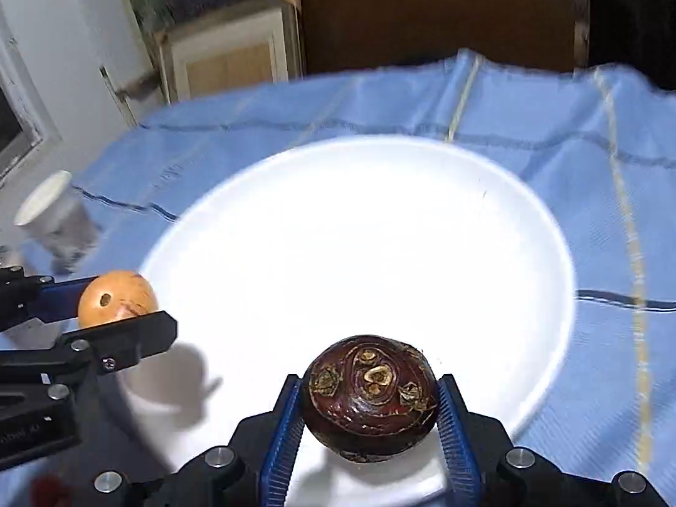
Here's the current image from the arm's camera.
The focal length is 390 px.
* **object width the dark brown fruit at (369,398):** 4.1 centimetres
